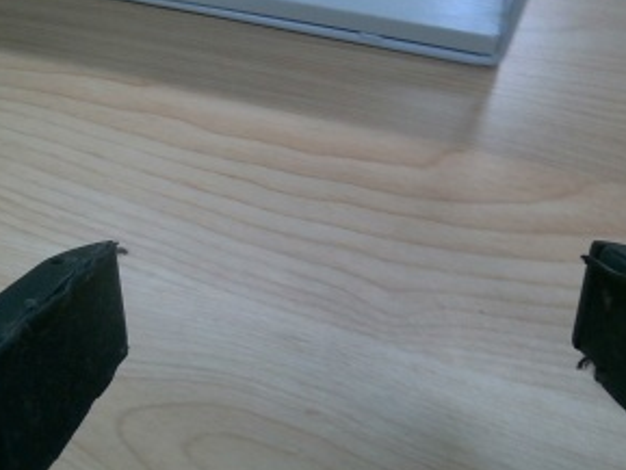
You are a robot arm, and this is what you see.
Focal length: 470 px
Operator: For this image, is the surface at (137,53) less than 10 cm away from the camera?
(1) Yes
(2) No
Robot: (2) No
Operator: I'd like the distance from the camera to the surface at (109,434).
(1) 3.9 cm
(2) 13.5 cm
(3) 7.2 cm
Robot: (2) 13.5 cm
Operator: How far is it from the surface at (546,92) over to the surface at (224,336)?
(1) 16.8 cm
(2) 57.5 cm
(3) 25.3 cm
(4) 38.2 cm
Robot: (1) 16.8 cm
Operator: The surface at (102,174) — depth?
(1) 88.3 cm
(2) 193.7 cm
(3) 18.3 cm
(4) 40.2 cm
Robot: (3) 18.3 cm
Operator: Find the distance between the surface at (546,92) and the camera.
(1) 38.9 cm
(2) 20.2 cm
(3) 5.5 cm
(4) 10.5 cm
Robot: (2) 20.2 cm
